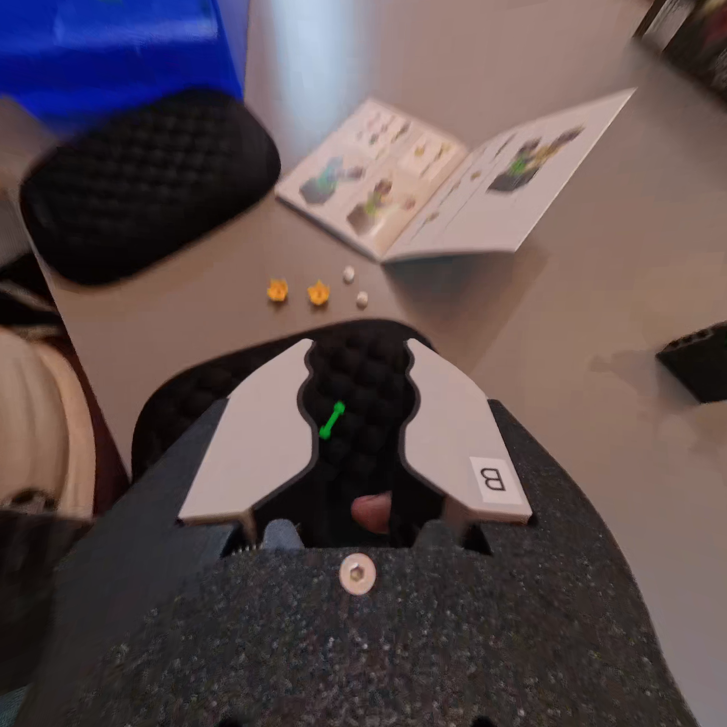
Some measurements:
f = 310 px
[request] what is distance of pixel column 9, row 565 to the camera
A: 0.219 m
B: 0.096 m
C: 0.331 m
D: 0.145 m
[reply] D: 0.145 m
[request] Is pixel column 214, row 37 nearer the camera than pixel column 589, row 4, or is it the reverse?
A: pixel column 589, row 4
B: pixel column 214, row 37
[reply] B: pixel column 214, row 37
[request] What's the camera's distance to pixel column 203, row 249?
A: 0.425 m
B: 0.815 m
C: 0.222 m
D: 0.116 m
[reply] C: 0.222 m
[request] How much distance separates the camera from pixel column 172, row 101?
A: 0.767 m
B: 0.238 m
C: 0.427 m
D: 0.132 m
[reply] B: 0.238 m
